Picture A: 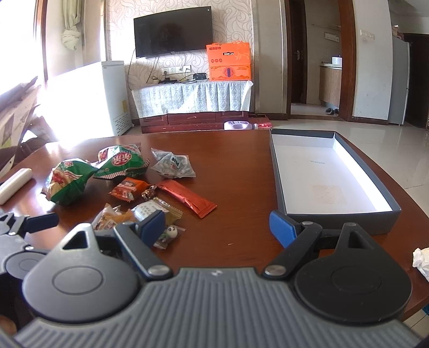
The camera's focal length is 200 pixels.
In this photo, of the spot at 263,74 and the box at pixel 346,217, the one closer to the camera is the box at pixel 346,217.
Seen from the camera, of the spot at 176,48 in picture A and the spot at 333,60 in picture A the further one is the spot at 333,60 in picture A.
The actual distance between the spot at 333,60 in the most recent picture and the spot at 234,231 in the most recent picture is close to 3.59 m.
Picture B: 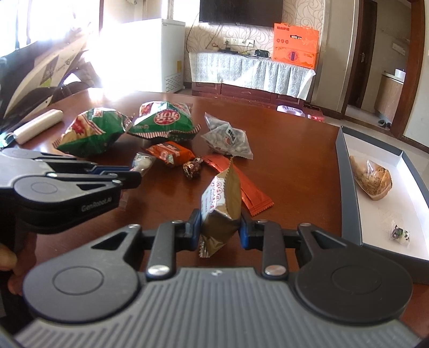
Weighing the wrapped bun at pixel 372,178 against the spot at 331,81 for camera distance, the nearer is the wrapped bun at pixel 372,178.
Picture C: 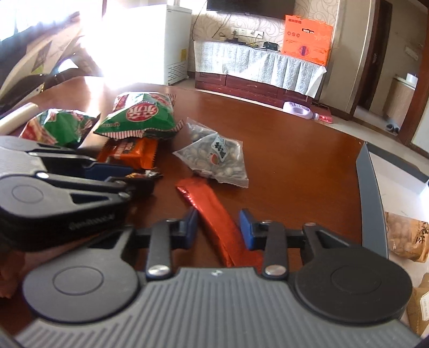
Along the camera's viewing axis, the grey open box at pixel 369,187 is 0.19 m out.
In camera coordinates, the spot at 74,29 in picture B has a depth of 0.77 m.
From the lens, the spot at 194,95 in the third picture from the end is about 1.88 m away.
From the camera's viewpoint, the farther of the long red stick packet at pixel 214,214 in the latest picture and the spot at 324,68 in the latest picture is the spot at 324,68 in the latest picture.
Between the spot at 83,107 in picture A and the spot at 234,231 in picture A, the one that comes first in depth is the spot at 234,231 in picture A.
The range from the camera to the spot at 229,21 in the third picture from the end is 1.85 m.
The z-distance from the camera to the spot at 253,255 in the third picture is 0.14 m.
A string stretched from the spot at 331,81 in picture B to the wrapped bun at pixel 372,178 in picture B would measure 2.14 m.
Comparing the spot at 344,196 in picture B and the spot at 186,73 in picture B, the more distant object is the spot at 186,73 in picture B.
